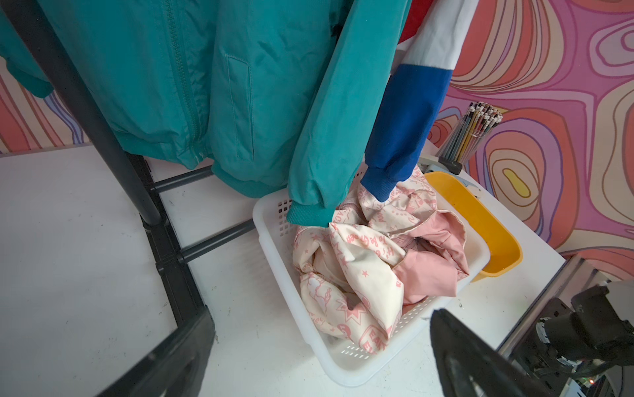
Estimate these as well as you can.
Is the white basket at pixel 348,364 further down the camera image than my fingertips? yes
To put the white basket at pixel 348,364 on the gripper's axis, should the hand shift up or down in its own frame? down
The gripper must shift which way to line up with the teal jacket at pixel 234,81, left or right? left
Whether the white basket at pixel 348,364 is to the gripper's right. yes
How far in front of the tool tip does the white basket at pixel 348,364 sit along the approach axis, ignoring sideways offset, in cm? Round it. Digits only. 8
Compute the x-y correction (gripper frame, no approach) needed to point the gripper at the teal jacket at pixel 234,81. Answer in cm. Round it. 8 left, 8 up
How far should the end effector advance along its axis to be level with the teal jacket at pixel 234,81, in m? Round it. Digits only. 0.18
